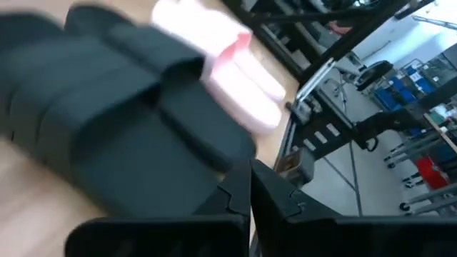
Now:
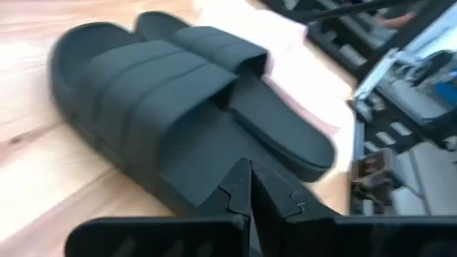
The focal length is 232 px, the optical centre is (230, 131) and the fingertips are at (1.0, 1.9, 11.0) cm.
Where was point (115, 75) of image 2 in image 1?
[30, 73]
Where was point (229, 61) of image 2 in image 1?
[159, 64]
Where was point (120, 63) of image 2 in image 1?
[38, 60]
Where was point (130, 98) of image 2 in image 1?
[44, 97]
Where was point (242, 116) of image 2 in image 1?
[170, 115]
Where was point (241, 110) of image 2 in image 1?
[170, 109]
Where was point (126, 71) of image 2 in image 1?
[44, 69]
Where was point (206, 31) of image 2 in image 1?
[139, 32]
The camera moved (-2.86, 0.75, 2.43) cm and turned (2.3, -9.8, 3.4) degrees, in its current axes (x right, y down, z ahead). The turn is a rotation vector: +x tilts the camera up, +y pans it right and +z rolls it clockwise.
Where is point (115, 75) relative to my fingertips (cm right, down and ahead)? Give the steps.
In image 1: (30, 73)
Lens distortion: small, but the parallax is too slight for a reliable depth
Estimated depth ≈ 13.4 cm
Right of the camera = (x − centre x) × depth ÷ focal length = (115 − 230) × 13.4 ÷ 232 = -6.6 cm
Down from the camera = (y − centre y) × depth ÷ focal length = (75 − 131) × 13.4 ÷ 232 = -3.2 cm
Offset = (right, down, depth) − fingertips = (-6.6, -3.2, 13.4) − (1.0, 1.9, 11.0) = (-7.6, -5.1, 2.4) cm
Between the fingers? no
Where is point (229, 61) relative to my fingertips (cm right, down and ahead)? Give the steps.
In image 1: (159, 64)
Lens distortion: small
Without the rotation = (159, 64) rotated by (-2.3, 9.8, -3.4) degrees = (198, 79)
Disparity in x = 198 − 229 = -31 px
Pixels from centre = 198 − 230 = -32 px
Depth = (focal length × move right − pixels from centre × move ahead) ÷ disparity = (232 × (-2.86) − (-32) × 2.43) ÷ (-31) = (-663.52 − (-77.76)) ÷ (-31) = -585.76 ÷ (-31) = 18.9 cm
Right of the camera = (x − centre x) × depth ÷ focal length = (229 − 230) × 18.9 ÷ 232 = -0.1 cm
Down from the camera = (y − centre y) × depth ÷ focal length = (61 − 131) × 18.9 ÷ 232 = -5.7 cm
Offset = (right, down, depth) − fingertips = (-0.1, -5.7, 18.9) − (1.0, 1.9, 11.0) = (-1.1, -7.6, 7.9) cm
Between the fingers? no
